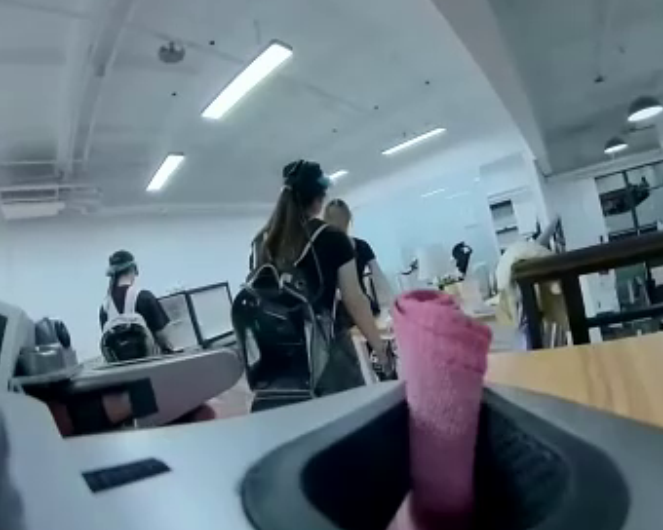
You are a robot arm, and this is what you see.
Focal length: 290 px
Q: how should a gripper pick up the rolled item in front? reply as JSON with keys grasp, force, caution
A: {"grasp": "close the jaws on opposite sides of the roll, near its upper half", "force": "light to moderate, it looks soft and will compress", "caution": "keep it from unrolling and lift it clear of the dark recess before moving sideways"}
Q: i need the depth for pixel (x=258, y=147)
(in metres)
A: 5.32 m.
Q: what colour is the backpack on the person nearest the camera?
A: The nearest person's backpack is black.
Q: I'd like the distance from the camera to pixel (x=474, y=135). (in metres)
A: 4.85 m.
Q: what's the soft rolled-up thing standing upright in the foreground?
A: A rolled cloth or towel
